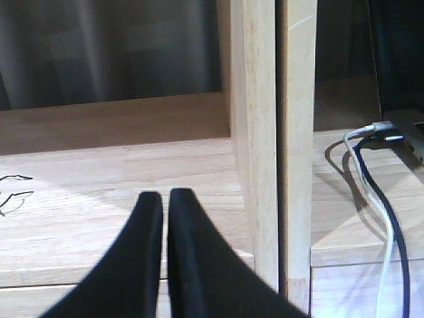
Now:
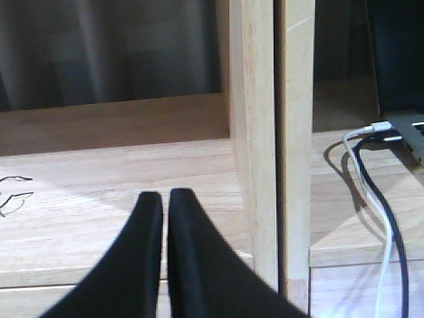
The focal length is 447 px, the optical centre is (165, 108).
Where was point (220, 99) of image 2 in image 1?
[221, 98]
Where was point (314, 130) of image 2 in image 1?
[315, 130]
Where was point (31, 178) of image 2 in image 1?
[31, 177]
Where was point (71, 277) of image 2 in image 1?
[71, 277]
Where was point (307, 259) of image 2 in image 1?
[308, 259]
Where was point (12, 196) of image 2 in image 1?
[12, 195]
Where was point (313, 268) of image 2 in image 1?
[313, 268]
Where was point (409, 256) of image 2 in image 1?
[411, 256]
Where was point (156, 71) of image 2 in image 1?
[156, 70]
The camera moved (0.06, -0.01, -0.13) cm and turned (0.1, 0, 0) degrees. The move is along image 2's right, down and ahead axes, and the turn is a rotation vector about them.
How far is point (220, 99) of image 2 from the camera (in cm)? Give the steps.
Same point in image 1: (221, 98)
Lens distortion: small
Without the rotation = (221, 98) rotated by (-0.1, 0, 0) degrees = (221, 99)
Parallax in x = 221 - 220 = 1 px, too small to triangulate
Depth: about 59.5 cm
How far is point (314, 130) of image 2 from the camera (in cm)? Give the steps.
Same point in image 1: (315, 130)
Lens distortion: small
Without the rotation = (315, 130) rotated by (-0.1, 0, 0) degrees = (315, 131)
Parallax in x = 315 - 314 = 1 px, too small to triangulate
Depth: about 49.0 cm
